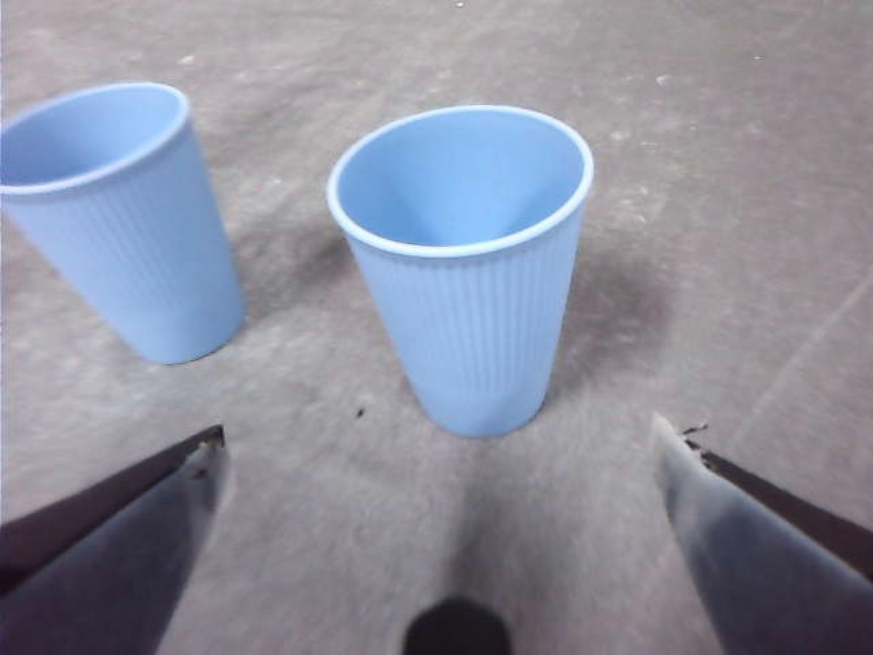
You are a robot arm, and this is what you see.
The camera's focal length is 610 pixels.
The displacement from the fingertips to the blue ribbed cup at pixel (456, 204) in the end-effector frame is 0.004 m right, 0.030 m up and 0.126 m forward.
